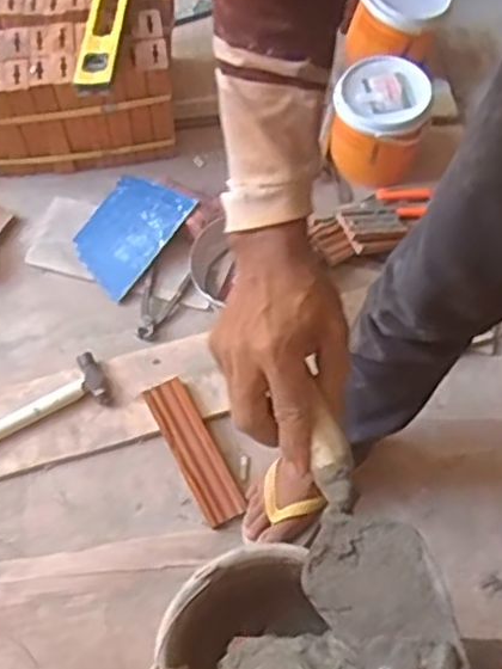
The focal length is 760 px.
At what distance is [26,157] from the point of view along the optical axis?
4.436 feet

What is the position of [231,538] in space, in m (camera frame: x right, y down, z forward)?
(-0.029, 0.294, 1.093)

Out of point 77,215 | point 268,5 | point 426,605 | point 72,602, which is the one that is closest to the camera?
point 426,605

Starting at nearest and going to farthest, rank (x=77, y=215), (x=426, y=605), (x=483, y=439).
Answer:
(x=426, y=605), (x=483, y=439), (x=77, y=215)

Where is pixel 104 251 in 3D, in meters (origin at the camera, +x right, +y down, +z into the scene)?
(-0.252, -0.143, 1.289)

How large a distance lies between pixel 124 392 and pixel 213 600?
1.268 ft

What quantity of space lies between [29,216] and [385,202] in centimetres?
63.6

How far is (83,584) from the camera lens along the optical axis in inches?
42.13

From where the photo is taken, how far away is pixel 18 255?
4.319 feet

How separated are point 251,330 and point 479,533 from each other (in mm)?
763

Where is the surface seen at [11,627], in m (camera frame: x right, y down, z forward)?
(-0.337, 0.413, 1.043)

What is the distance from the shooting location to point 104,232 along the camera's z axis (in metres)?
1.299

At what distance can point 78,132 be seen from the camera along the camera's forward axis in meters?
1.303

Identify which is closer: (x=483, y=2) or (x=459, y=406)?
(x=459, y=406)

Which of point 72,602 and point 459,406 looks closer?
point 72,602

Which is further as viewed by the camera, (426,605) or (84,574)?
(84,574)

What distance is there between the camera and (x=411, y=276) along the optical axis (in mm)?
755

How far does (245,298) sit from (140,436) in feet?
2.304

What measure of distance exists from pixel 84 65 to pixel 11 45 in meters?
0.155

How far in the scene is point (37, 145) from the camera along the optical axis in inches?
52.07

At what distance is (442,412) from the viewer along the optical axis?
117.6 centimetres

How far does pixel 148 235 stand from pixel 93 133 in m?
0.214

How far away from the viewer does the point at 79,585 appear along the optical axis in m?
1.069
